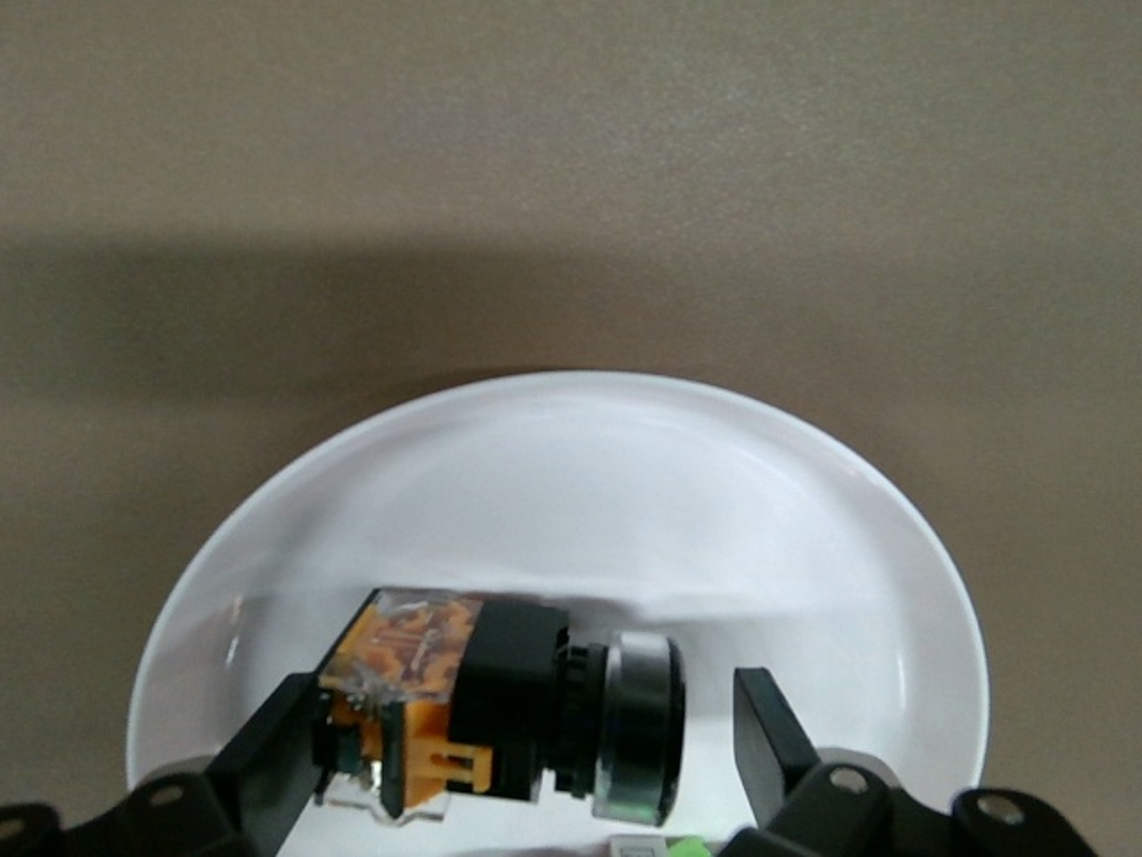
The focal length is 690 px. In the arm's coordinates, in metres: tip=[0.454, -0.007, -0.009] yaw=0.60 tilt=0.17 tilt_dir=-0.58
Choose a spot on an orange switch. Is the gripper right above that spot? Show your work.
Orange switch: pixel (500, 702)
Where the gripper would land: (529, 682)
Offset right in the picture ≈ -0.005 m
Offset up in the picture ≈ 0.025 m (measured parallel to the ground, though from here the point appears below the landing spot)
Picture right, in the arm's axes = (cos(yaw), sin(yaw)) = (cos(0.60), sin(0.60)) = (0.825, 0.565)
Picture up, in the arm's axes = (-sin(yaw), cos(yaw)) = (-0.565, 0.825)
Move = offset right · picture right + offset up · picture up = -0.005 · (0.825, 0.565) + 0.025 · (-0.565, 0.825) = (-0.018, 0.018) m
Goal = tip + move = (0.454, -0.007) + (-0.018, 0.018) = (0.436, 0.011) m
Length of the move = √((-0.018)² + 0.018²) = 0.025 m
Lined up (within 0.02 m)? 0.025 ≥ 0.02, so no
